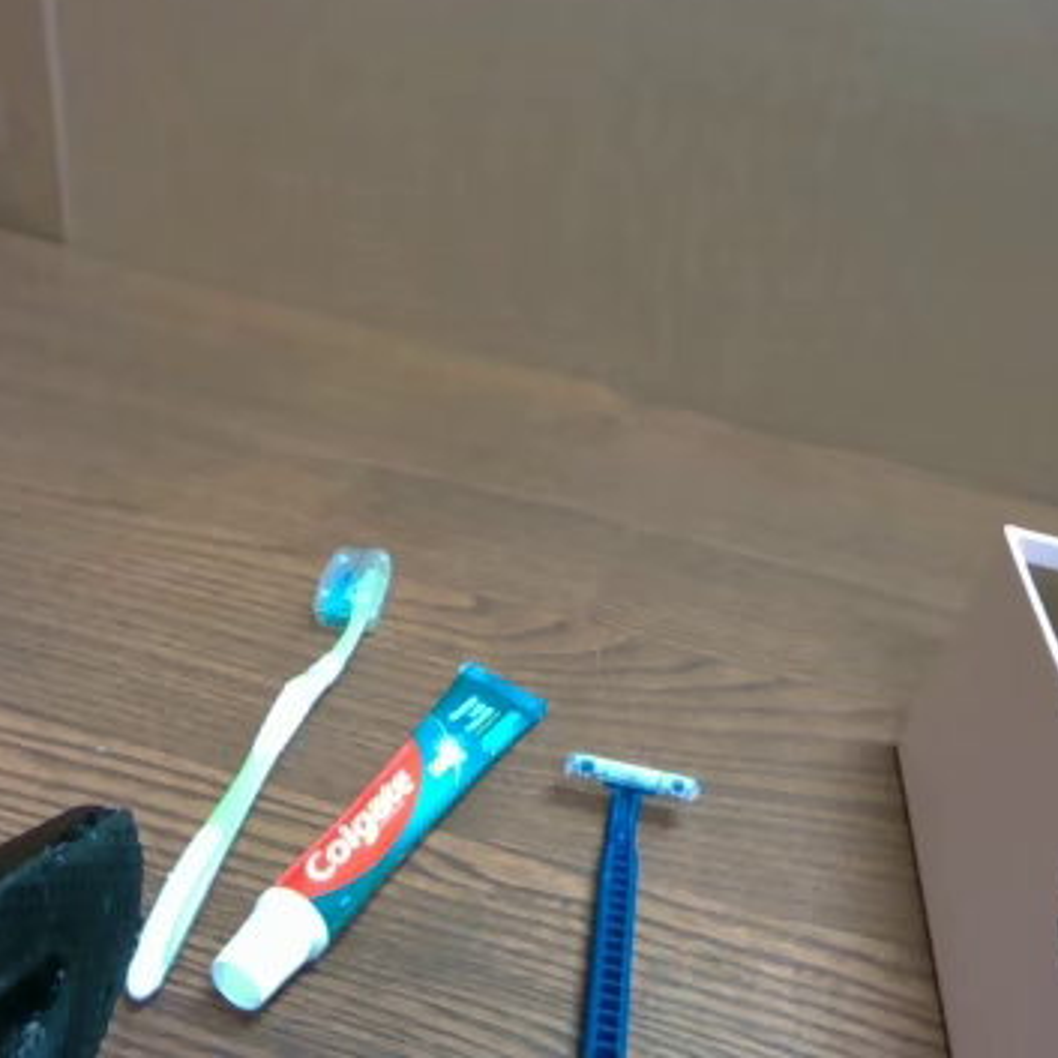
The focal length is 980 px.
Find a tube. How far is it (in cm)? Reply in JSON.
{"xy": [487, 711], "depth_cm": 33.8}
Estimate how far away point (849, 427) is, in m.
0.61
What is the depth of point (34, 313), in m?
0.55
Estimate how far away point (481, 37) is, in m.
0.53
